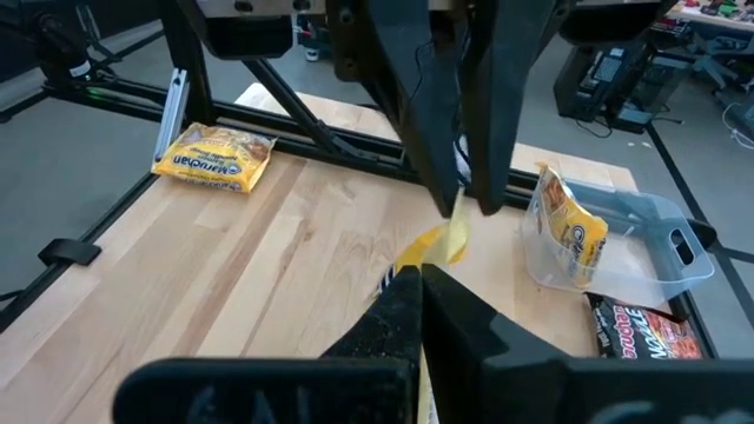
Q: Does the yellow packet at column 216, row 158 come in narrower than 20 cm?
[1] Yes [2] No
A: [1] Yes
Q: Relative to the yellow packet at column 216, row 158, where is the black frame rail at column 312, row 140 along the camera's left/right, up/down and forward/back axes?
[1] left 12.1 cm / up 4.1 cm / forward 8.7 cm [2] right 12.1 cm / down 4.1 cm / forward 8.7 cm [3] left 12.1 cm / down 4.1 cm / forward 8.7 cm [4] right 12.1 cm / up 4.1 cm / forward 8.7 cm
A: [4] right 12.1 cm / up 4.1 cm / forward 8.7 cm
